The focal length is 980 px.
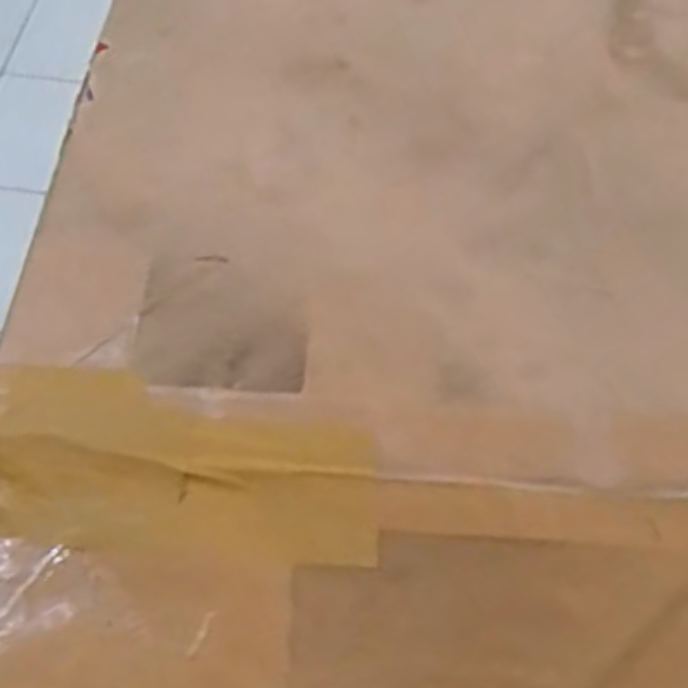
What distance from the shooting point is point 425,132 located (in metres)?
0.427

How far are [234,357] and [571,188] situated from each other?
0.534 feet

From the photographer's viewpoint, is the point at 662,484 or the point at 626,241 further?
the point at 626,241

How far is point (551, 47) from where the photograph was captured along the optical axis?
47.4 cm

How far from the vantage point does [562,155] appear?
0.421 m

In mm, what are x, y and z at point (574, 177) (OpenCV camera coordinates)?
(95, -69, 412)

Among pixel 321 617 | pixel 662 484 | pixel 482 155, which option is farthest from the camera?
pixel 482 155

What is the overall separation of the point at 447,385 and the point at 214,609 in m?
0.110

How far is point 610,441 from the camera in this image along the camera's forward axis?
1.091ft

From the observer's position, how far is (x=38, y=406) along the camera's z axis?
325mm

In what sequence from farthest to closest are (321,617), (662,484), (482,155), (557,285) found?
(482,155) > (557,285) > (662,484) > (321,617)

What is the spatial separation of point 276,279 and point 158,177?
7.1 centimetres

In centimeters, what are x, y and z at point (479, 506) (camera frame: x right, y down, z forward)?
(4.3, 5.2, 31.6)

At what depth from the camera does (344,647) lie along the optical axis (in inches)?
11.20

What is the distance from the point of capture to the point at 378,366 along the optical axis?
0.342 meters

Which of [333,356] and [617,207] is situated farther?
[617,207]

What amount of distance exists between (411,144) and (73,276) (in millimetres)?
156

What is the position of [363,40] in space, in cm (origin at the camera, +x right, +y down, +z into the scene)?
(0.9, -14.4, 46.2)

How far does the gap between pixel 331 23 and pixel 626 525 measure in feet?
0.910

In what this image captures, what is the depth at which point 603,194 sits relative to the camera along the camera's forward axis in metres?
0.407

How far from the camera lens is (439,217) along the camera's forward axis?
15.40 inches

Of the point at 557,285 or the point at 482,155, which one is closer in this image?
the point at 557,285

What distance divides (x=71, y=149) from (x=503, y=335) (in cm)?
19.4
